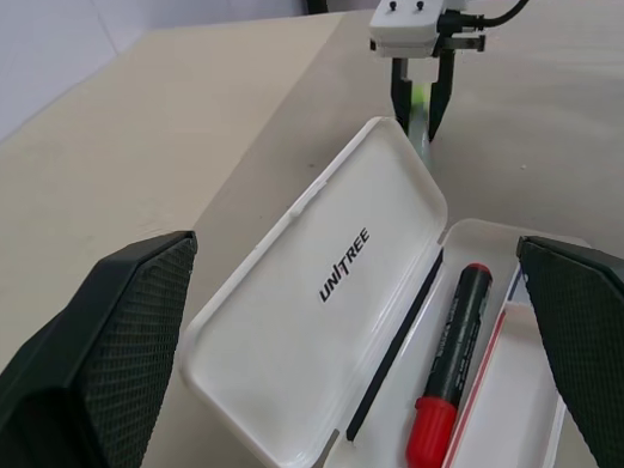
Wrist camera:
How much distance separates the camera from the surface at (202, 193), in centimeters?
44.1 cm.
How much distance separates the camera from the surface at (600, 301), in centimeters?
7.1 cm.
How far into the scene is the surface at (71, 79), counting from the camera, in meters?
0.734 m.
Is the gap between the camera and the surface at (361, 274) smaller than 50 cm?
Yes.
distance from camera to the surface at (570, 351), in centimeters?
8.0 cm.
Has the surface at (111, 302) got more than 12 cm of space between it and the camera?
No.
